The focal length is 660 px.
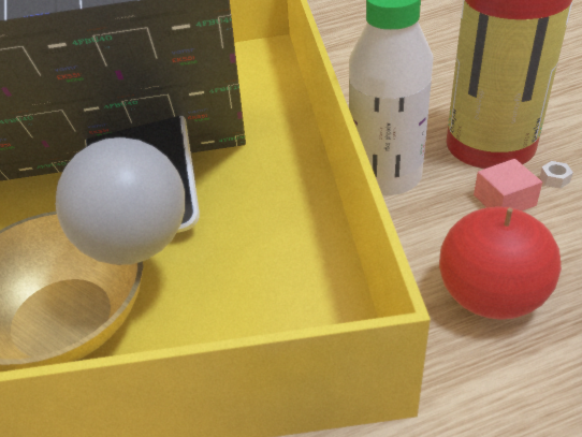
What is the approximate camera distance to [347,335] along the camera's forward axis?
27.1 centimetres

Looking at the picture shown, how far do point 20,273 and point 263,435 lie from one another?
0.590 feet

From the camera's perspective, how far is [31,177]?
1.561 ft

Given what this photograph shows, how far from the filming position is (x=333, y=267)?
39.2cm

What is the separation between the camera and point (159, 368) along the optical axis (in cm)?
26.9

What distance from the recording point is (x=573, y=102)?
504 millimetres

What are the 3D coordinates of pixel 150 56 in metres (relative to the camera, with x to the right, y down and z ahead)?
(-0.079, -0.092, 0.367)

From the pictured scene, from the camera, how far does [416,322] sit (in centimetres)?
27.1

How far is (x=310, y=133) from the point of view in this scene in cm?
49.3

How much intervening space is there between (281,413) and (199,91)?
20.7 cm

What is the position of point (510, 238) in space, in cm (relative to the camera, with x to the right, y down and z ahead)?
(10.7, 1.0, 33.1)

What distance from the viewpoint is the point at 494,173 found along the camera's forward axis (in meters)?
0.419

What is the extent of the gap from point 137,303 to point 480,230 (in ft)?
0.638
